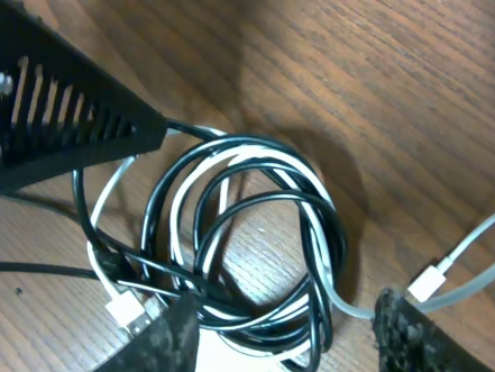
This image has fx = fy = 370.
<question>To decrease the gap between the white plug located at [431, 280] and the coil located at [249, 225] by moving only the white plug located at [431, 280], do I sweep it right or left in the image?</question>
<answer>Left.</answer>
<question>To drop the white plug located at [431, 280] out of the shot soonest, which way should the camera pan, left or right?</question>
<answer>Left.</answer>
